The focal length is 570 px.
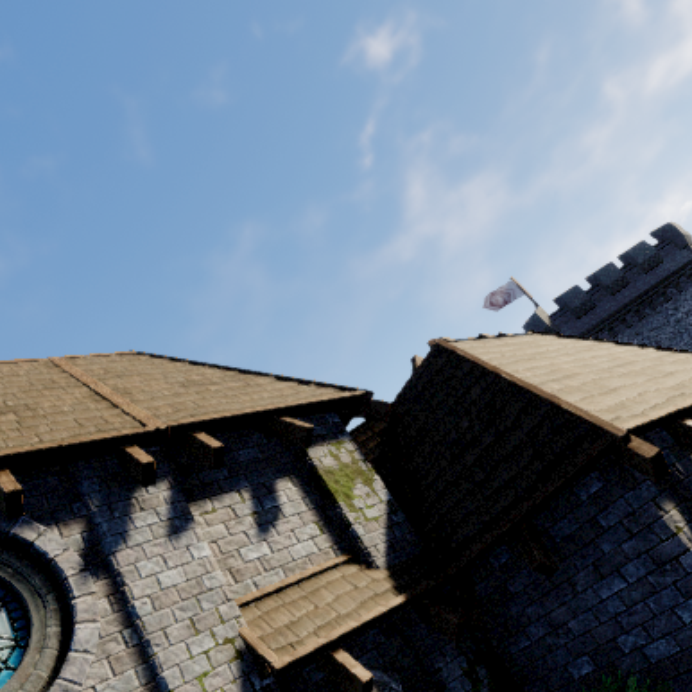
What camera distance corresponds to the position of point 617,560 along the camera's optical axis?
19.2 ft

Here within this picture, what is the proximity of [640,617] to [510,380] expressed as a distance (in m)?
2.98

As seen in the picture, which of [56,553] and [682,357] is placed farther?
[682,357]

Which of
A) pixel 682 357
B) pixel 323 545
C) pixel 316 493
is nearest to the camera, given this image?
pixel 323 545

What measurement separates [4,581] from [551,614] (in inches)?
232

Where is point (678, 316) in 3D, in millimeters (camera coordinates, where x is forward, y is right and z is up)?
(35274, 20148, 1458)

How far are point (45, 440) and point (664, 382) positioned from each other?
771 cm

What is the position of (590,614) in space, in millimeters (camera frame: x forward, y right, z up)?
(6070, 2744, -3039)

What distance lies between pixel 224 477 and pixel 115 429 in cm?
147

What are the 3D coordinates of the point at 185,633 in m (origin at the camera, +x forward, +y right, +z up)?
(5.32, -1.59, -2.87)

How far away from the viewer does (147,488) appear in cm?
637

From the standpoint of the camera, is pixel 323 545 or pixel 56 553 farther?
pixel 323 545

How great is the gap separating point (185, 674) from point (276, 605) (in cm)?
131

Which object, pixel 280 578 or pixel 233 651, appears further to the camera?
pixel 280 578

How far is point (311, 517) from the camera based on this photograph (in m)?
7.36

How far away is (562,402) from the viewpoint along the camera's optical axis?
6.11 metres

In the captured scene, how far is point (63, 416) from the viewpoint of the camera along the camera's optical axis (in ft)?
22.3

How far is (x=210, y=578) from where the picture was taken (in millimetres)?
5877

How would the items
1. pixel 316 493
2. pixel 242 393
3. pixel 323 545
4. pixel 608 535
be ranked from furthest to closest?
pixel 242 393
pixel 316 493
pixel 323 545
pixel 608 535

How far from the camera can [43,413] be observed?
6889 millimetres

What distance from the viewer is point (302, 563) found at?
6.75 meters

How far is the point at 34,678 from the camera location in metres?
4.67

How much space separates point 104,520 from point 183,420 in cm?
151
